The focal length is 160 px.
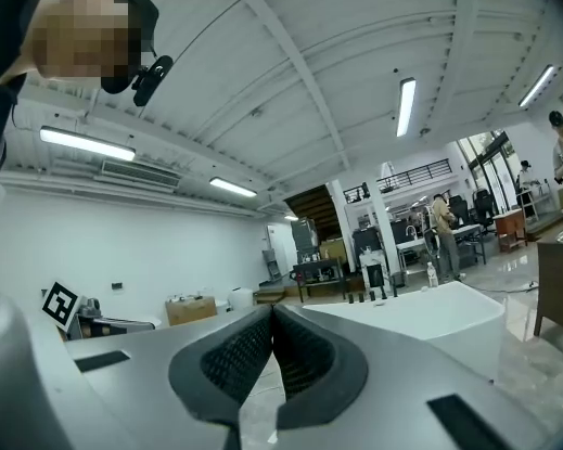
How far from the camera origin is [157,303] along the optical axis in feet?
7.730

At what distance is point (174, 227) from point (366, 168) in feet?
14.465

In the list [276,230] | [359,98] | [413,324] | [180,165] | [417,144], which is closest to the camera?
[413,324]

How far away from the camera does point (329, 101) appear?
181.1 centimetres

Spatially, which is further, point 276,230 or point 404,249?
point 276,230

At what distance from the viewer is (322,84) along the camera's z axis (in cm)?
153.3

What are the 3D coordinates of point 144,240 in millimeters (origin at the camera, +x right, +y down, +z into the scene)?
(-2541, 280, 2486)

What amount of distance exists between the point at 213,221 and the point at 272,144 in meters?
2.496

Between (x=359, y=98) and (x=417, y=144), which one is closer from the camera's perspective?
(x=359, y=98)

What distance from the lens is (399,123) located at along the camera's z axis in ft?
6.088

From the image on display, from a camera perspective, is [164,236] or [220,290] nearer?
[164,236]

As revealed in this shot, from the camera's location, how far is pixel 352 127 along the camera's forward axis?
2.361 metres

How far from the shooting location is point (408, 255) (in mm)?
3039

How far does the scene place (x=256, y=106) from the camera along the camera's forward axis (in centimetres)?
172.5

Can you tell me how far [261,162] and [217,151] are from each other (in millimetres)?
883

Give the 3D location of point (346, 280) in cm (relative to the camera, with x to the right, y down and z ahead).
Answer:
(144.5, 122.1, 338.3)

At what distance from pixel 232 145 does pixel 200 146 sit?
0.501m

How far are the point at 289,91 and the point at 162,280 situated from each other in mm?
3638

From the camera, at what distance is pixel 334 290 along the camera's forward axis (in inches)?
138.21

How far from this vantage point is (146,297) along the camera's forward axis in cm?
223.0

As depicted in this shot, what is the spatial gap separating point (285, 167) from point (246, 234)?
249.5 cm

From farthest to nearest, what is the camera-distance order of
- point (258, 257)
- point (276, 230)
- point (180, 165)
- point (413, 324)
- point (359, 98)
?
point (276, 230) > point (258, 257) > point (180, 165) > point (359, 98) > point (413, 324)

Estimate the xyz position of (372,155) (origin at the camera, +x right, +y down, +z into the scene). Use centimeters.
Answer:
(210.2, -159.7, 333.7)
